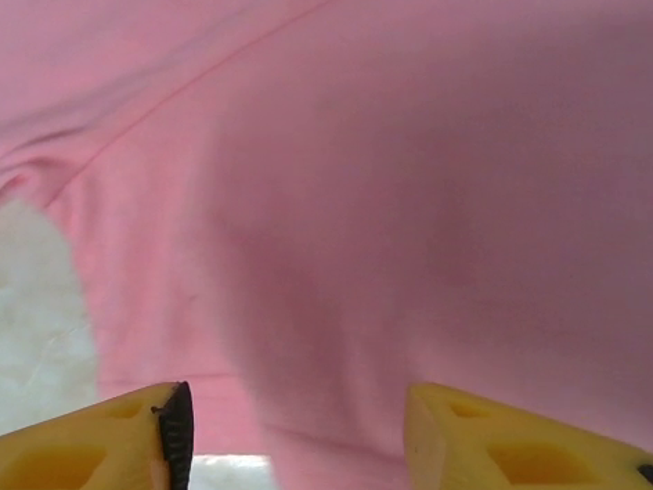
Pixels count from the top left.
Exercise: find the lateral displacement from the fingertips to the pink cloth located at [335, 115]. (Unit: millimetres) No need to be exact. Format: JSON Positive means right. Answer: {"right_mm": 11}
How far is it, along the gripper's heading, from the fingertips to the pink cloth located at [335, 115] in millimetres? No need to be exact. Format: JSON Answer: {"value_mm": 78}
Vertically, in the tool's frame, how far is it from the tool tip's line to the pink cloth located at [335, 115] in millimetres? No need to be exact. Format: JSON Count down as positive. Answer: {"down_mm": -29}
